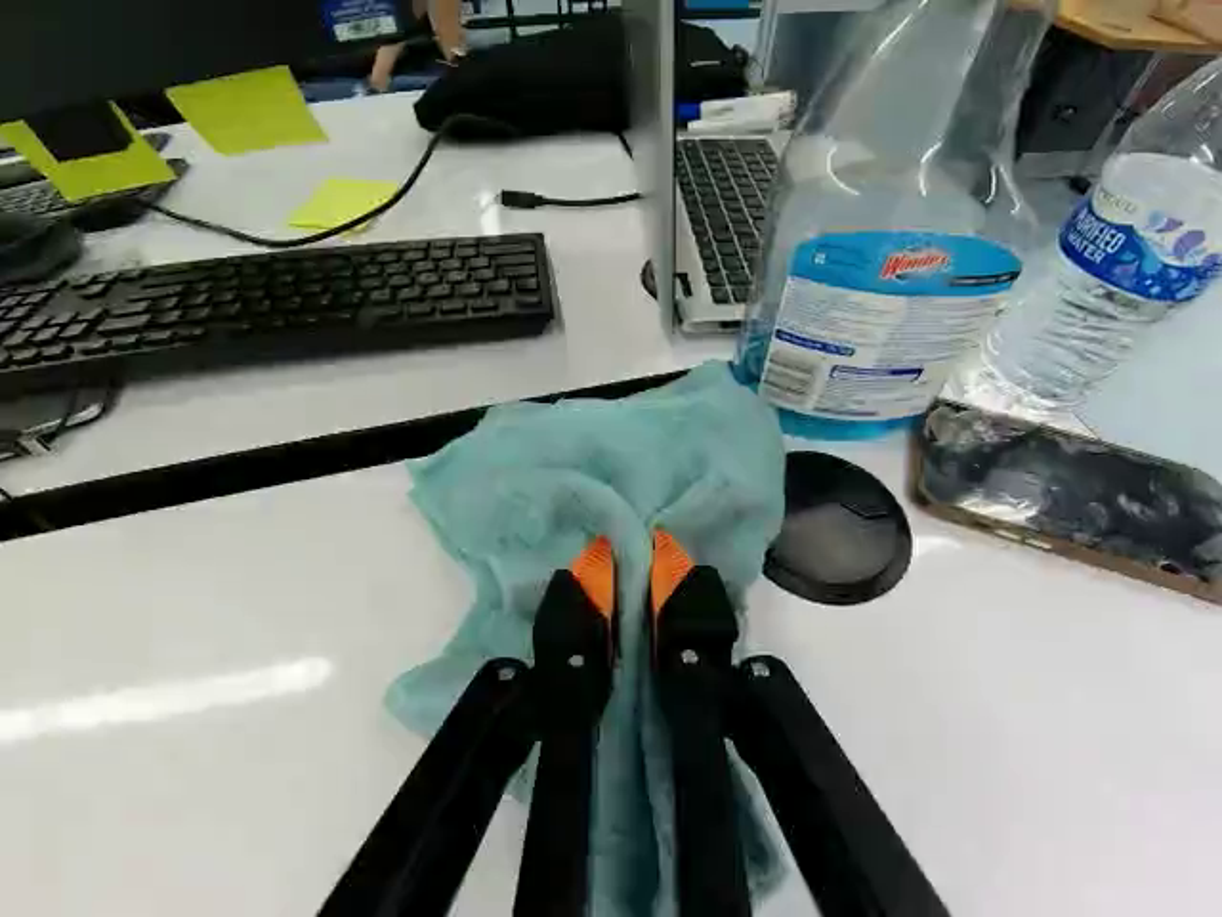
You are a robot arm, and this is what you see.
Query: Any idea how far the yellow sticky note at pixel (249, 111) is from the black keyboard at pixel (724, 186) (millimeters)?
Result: Around 355 millimetres
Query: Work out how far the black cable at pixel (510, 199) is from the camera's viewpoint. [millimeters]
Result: Around 419 millimetres
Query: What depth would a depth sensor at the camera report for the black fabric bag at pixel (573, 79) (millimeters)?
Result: Around 473 millimetres
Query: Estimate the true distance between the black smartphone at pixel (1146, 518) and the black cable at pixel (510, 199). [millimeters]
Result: Around 505 millimetres
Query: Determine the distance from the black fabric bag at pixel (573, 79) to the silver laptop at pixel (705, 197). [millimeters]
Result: Around 230 millimetres
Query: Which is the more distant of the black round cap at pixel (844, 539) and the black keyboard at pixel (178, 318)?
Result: The black keyboard
